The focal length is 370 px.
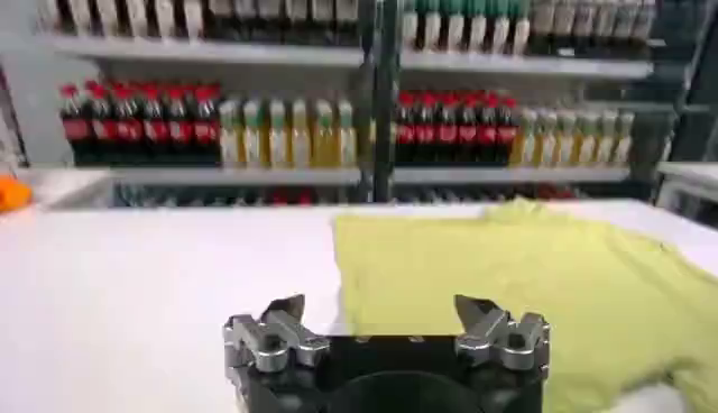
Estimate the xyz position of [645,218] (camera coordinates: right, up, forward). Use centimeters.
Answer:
(55.8, -1.3, 71.7)

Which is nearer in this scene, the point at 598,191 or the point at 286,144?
the point at 286,144

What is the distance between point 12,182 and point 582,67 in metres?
1.523

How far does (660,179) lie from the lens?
48.04 inches

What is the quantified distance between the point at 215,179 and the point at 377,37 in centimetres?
62.4

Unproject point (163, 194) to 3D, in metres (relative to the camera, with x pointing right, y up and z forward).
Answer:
(-0.699, 0.059, 1.308)

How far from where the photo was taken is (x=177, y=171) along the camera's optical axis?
43.57 inches

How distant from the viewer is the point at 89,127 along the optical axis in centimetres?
105.1

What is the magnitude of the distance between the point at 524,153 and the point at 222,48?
101.5 centimetres

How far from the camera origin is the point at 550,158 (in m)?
1.299

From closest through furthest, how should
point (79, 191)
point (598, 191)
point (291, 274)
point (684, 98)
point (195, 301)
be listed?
point (195, 301)
point (291, 274)
point (79, 191)
point (684, 98)
point (598, 191)

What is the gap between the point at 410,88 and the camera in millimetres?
1412

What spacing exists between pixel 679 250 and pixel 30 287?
0.893 meters

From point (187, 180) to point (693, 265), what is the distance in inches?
46.21

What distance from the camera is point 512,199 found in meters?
1.458

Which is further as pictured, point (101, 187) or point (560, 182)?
point (560, 182)

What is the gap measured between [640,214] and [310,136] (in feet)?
2.882

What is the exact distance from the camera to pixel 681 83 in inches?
46.14

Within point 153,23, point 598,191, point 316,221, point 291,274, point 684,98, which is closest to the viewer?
point 291,274

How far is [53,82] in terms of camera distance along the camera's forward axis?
1283 millimetres

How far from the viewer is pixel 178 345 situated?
1.113 ft

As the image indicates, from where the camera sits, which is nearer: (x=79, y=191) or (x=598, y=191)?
(x=79, y=191)

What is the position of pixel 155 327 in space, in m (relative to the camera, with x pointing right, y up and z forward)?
(-0.201, -0.114, 0.361)
